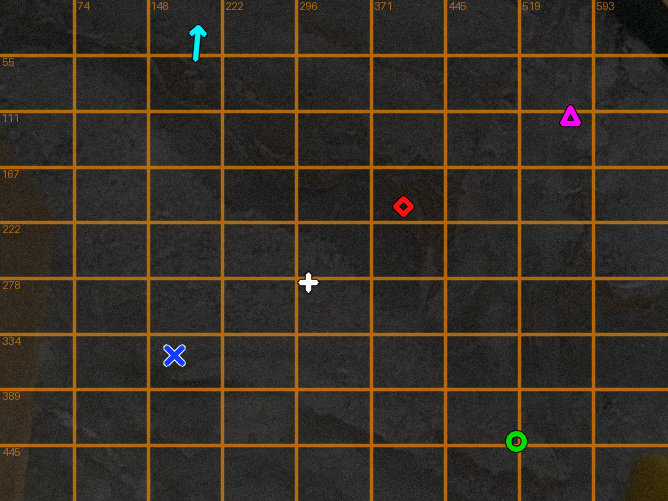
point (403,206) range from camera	25.6 cm
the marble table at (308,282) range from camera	24.9 cm
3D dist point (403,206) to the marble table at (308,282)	4.0 cm
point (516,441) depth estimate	23.8 cm
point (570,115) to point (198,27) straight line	13.1 cm
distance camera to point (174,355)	24.3 cm
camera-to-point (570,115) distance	26.5 cm
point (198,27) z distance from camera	27.1 cm
